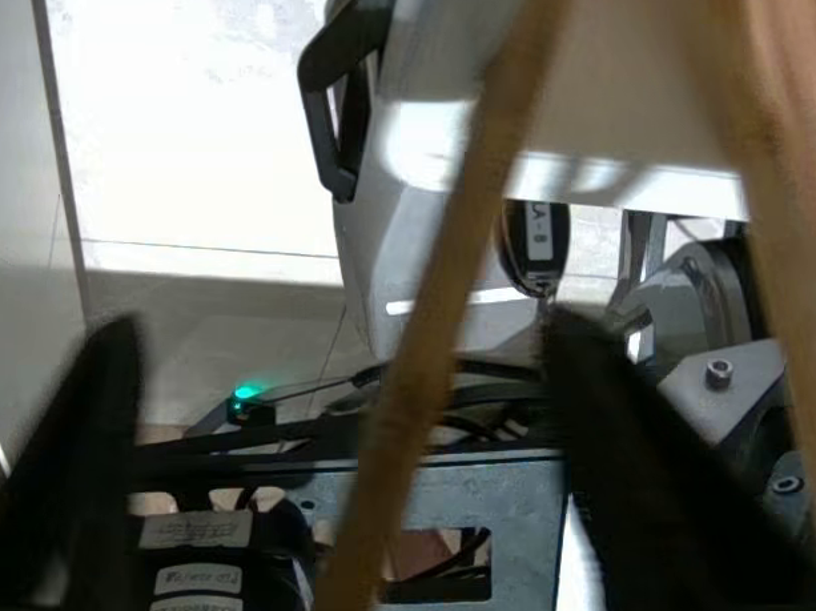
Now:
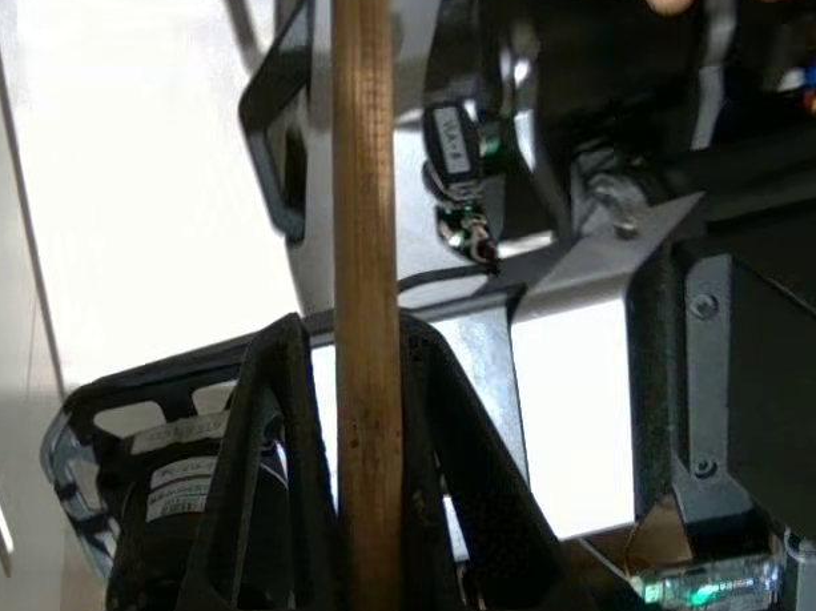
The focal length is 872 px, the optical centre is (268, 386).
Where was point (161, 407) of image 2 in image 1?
[174, 494]
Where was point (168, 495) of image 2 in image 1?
out of view
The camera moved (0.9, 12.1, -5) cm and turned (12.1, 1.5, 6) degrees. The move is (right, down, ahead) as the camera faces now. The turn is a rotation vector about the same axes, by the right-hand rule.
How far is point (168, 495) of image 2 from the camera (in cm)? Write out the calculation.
Same point in image 1: out of view, so can't triangulate
Estimated depth: about 37.4 cm
